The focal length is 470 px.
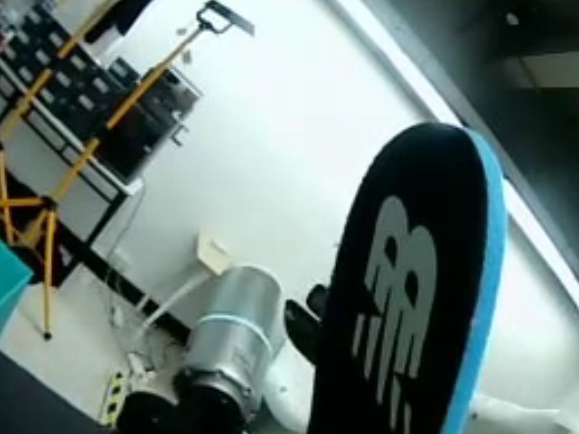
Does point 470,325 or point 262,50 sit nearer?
point 470,325

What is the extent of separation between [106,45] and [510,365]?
440.2 cm

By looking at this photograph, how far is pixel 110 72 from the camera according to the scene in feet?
9.12

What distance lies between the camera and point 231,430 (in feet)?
1.32

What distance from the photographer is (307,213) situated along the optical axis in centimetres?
350.7

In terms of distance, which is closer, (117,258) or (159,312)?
(159,312)

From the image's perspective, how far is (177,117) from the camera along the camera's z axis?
9.336ft

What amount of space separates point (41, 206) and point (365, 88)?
7.858 ft

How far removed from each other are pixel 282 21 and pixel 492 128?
1800mm

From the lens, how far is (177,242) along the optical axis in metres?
3.39

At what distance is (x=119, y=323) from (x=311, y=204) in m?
1.62

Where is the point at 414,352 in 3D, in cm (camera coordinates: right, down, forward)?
(3.1, 3.4, 11.3)

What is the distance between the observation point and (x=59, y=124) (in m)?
2.63

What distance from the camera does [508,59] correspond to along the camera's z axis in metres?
3.09

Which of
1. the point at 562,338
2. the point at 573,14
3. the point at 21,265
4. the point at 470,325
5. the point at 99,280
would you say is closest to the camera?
the point at 470,325

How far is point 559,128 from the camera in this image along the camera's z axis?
11.341 ft

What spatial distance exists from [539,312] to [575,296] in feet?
1.41

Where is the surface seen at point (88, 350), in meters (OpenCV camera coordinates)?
(-1.150, 0.667, 2.371)

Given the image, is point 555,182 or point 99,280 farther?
point 555,182

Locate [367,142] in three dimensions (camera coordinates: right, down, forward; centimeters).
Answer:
(57.6, -57.2, 352.3)

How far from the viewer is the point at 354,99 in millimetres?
3459

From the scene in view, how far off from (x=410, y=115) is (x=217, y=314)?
3346 mm

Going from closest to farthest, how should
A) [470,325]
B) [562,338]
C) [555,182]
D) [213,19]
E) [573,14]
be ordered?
[470,325]
[213,19]
[573,14]
[555,182]
[562,338]
